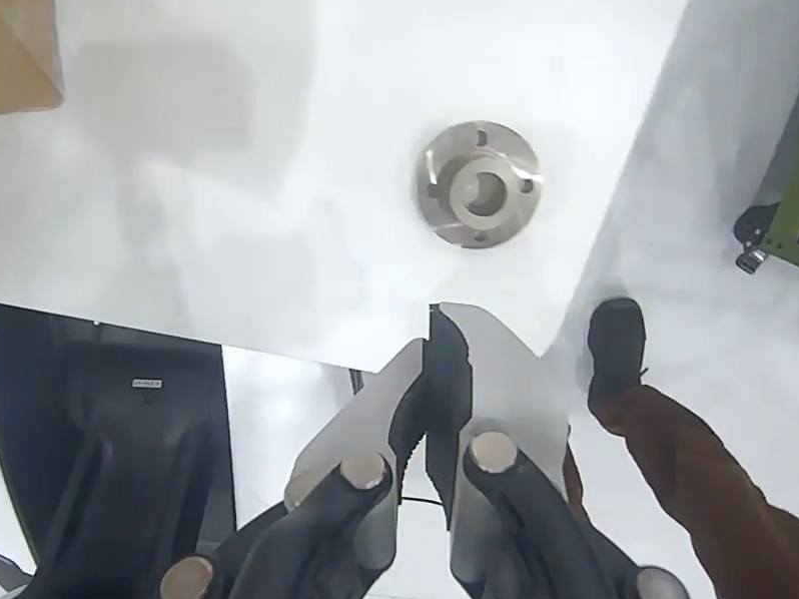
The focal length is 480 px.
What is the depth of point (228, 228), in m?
0.232
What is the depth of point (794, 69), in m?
0.748
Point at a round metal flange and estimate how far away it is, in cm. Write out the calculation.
Pixel: (477, 174)
Endpoints: (479, 121), (479, 247)
Span in pixels = 247 - 121 = 126 px
Physical span: about 5.5 cm
Distance = focal length * physical span / span in pixels = 480 * 5.5 / 126 = 21.0 cm
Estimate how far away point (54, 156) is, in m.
0.215
